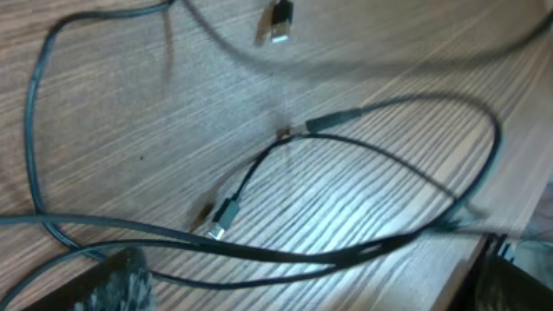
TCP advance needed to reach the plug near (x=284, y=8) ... 0.24 metres.
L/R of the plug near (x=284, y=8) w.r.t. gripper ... Left.
